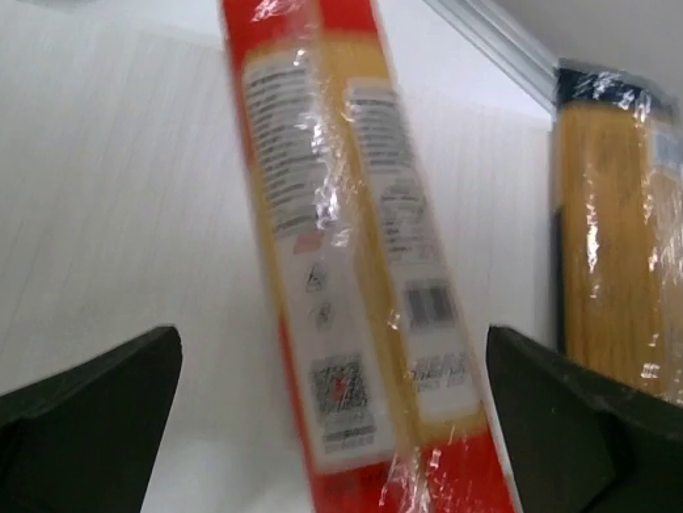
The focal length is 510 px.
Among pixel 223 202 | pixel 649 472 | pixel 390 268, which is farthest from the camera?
pixel 223 202

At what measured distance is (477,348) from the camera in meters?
0.244

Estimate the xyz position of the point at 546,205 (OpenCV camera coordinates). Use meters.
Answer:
(0.112, -0.028, 0.281)

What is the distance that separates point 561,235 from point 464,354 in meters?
0.090

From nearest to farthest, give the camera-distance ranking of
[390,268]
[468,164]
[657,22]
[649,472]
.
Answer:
[649,472] → [390,268] → [468,164] → [657,22]

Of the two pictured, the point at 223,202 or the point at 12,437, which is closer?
the point at 12,437

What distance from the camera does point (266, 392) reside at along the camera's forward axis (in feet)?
0.717

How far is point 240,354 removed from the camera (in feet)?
0.727

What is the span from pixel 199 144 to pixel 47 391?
17.4cm

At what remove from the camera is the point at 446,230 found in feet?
0.862

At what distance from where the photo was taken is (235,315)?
0.227m

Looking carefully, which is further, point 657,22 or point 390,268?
point 657,22

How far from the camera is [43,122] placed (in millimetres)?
237

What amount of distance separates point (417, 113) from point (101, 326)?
191 millimetres

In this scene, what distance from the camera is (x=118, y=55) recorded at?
0.841 feet

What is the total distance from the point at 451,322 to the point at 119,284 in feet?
0.477

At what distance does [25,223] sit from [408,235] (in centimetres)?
16.6

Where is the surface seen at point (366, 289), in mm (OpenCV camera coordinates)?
(10, 14, 215)

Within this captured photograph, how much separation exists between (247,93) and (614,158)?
0.192 m

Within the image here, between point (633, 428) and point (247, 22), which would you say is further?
point (247, 22)

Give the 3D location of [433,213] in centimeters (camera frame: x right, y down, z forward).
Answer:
(4.7, -2.2, 26.4)

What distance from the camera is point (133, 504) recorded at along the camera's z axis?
11.7 centimetres

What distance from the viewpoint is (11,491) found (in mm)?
76
